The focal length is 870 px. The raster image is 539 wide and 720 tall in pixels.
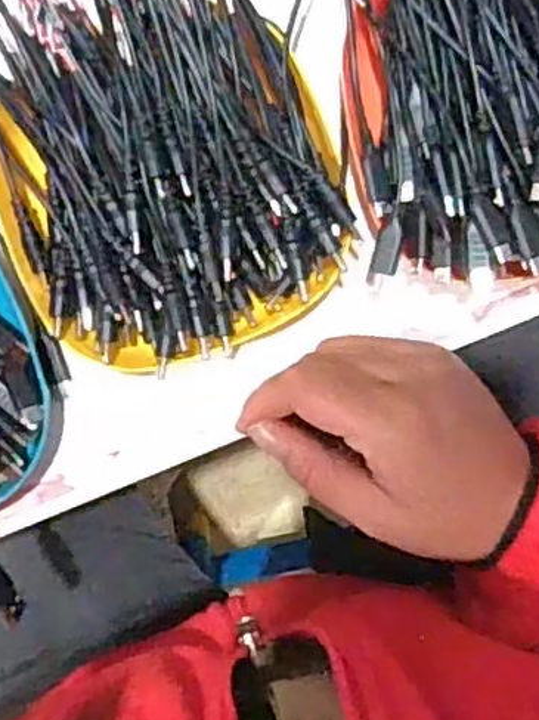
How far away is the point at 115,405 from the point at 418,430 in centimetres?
14.4

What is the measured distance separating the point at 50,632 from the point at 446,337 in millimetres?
275

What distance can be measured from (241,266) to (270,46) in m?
0.090

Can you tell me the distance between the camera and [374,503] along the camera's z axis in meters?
0.341

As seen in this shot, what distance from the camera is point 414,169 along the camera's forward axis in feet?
1.109

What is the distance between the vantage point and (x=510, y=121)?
316mm

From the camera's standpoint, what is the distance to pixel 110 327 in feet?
1.176

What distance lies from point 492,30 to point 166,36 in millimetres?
129

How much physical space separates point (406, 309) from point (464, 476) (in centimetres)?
8.3

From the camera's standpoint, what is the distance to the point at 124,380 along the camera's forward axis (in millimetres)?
391

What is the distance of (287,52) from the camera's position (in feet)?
1.138

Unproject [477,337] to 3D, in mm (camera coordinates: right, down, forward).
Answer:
(92, -10, 376)

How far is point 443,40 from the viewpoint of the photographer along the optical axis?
323 millimetres

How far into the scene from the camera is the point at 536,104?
0.321 m

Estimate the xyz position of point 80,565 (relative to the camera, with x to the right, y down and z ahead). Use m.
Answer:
(-0.104, 0.113, 0.504)

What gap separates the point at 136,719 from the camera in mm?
303

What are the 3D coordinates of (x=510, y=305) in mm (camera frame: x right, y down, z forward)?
(106, -25, 376)

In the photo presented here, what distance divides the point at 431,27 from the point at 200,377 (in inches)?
6.89
